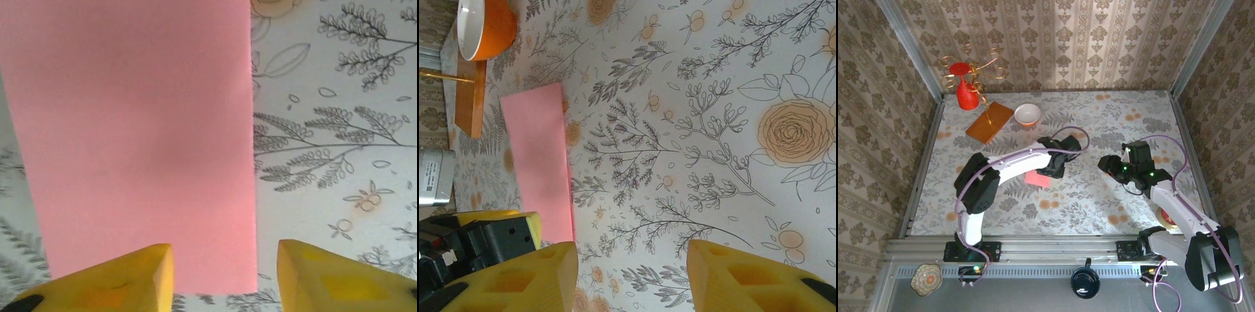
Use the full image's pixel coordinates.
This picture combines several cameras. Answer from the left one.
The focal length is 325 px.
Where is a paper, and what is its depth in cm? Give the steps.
Location: (126, 105)
Edges: (12, 119), (252, 113)
Apparent size = sqrt((252 - 12)^2 + (119 - 113)^2) = 240 px
Real size: about 10.9 cm
Depth = focal length * real size / apparent size = 325 * 10.9 / 240 = 14.8 cm
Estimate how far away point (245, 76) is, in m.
0.131
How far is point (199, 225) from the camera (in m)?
0.146
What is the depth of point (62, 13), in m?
0.134
